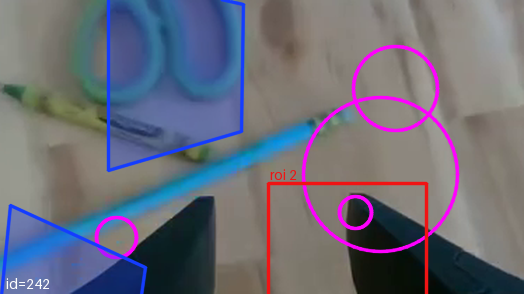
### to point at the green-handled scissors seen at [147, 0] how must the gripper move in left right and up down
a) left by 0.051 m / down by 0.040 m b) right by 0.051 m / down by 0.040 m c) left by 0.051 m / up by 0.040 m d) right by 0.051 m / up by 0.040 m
c

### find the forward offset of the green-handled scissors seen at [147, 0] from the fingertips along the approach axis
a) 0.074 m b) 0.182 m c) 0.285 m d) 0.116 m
d

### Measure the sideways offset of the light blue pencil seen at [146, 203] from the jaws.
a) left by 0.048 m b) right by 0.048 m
a

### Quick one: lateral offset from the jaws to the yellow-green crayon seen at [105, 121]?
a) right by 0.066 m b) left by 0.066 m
b

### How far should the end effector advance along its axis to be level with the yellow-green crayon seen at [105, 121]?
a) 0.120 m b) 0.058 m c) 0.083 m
c

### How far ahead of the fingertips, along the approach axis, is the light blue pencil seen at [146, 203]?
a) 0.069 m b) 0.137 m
a

